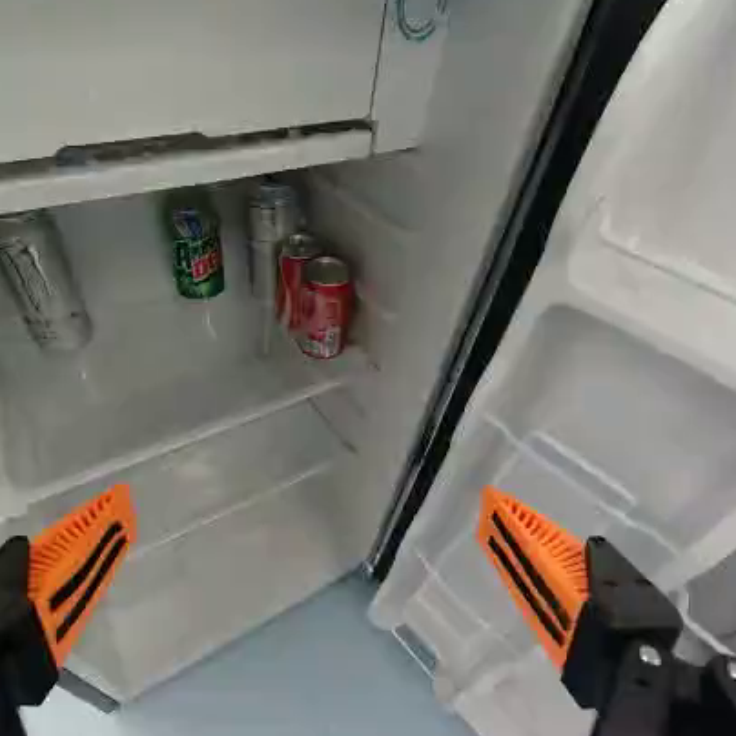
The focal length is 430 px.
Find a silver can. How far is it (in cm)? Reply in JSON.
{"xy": [39, 281], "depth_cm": 43.0}
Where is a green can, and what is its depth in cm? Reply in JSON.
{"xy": [195, 252], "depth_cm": 52.6}
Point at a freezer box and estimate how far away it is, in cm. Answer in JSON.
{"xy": [73, 55], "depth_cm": 19.9}
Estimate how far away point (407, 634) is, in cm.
67.6
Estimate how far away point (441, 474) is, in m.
0.388
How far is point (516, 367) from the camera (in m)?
0.293
